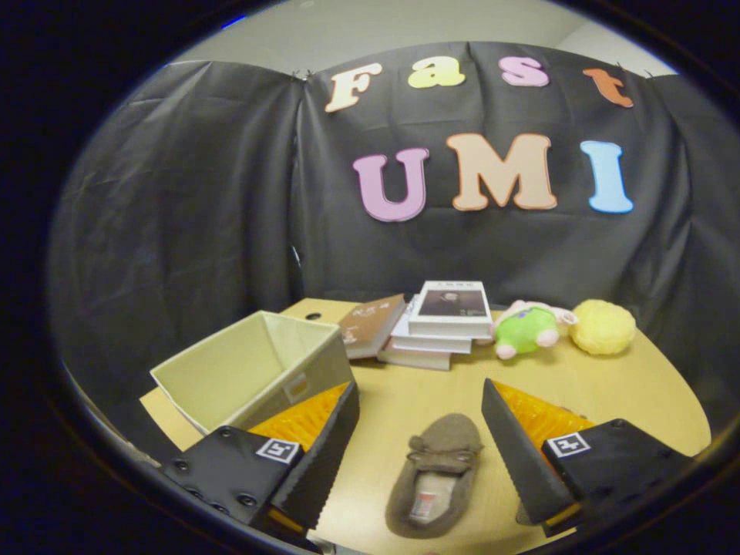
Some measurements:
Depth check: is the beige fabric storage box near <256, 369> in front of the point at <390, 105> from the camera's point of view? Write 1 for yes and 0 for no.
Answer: 1
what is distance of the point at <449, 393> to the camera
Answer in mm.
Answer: approx. 373 mm
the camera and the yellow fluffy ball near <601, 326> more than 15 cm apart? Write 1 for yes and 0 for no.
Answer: 1
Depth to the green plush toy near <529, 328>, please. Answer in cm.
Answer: approx. 41.6 cm
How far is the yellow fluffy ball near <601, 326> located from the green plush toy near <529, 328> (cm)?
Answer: approx. 18.2 cm
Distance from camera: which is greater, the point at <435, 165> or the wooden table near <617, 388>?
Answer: the point at <435, 165>
